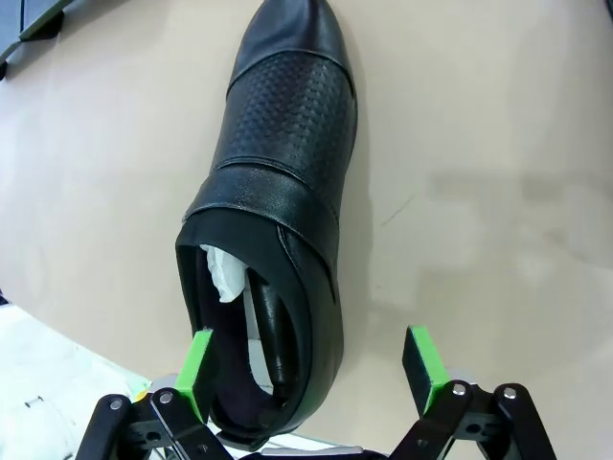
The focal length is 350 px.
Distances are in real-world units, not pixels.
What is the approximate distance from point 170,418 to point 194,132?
222 millimetres

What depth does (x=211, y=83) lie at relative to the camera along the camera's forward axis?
245 millimetres

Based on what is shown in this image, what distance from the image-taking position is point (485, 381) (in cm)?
19.7

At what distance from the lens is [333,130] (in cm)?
17.3

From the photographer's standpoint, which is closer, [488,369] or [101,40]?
[488,369]

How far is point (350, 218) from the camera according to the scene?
0.219m

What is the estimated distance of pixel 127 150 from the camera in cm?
28.5

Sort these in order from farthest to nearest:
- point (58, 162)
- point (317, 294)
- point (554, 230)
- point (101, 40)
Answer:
point (58, 162)
point (101, 40)
point (554, 230)
point (317, 294)

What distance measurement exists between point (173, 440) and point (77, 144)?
361mm

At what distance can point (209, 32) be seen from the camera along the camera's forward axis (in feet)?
0.791

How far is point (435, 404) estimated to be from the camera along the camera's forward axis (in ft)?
0.278

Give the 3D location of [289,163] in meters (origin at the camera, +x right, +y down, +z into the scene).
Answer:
(-0.008, -0.034, 0.157)

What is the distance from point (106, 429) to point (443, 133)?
0.214 metres

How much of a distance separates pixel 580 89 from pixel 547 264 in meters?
0.113

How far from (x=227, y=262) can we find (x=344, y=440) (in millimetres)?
181

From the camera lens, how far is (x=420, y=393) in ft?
0.345

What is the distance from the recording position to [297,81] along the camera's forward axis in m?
0.172

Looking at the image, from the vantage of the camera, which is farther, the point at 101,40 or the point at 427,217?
the point at 101,40

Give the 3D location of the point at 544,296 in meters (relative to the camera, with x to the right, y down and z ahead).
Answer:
(0.147, 0.037, 0.178)

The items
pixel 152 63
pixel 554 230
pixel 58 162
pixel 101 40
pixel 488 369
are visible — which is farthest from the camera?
pixel 58 162

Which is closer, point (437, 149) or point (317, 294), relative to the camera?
point (317, 294)

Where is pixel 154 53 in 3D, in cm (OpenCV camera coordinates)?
(-13.7, -16.6, 26.4)

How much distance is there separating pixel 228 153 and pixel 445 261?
5.48 inches
